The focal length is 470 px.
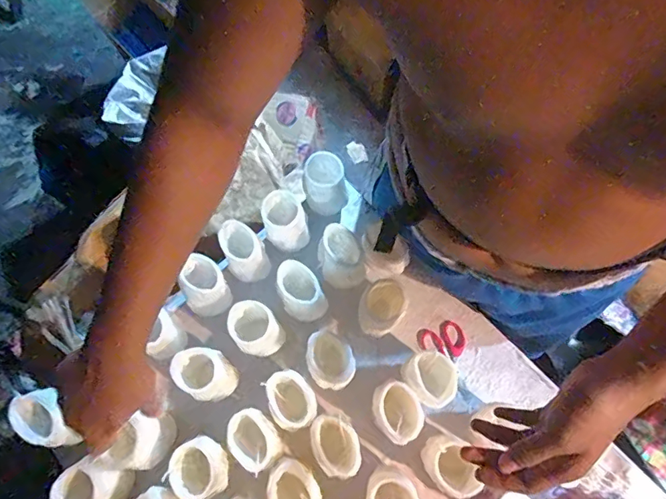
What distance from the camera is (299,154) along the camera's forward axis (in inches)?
49.24

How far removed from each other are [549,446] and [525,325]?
30.6 centimetres

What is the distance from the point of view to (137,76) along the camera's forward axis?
1.17 metres

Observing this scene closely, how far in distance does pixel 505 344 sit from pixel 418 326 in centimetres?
13.5

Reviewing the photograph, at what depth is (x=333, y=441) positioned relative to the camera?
0.65m

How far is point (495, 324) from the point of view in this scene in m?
0.73

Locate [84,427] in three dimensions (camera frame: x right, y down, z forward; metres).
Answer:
(-0.246, 0.176, 0.464)

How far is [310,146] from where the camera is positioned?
1.26 metres

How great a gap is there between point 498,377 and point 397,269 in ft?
0.73

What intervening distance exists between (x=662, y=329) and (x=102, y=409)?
51.7cm

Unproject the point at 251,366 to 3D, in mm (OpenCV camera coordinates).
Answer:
(-130, 186, 746)

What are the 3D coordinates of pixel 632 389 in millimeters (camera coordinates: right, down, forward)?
(245, 114, 378)

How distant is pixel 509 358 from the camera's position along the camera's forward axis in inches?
27.90

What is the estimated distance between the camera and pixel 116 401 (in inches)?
18.52

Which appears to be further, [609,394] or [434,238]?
[434,238]

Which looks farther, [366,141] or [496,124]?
[366,141]

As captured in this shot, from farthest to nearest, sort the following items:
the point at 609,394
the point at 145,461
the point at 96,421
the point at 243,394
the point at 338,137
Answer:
1. the point at 338,137
2. the point at 243,394
3. the point at 145,461
4. the point at 96,421
5. the point at 609,394

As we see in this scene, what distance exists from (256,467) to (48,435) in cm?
28.4

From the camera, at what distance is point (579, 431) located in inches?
15.04

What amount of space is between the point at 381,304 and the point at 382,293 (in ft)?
0.06

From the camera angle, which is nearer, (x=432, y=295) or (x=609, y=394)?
(x=609, y=394)

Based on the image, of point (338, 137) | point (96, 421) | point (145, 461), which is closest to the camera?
point (96, 421)

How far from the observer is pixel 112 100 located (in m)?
1.14
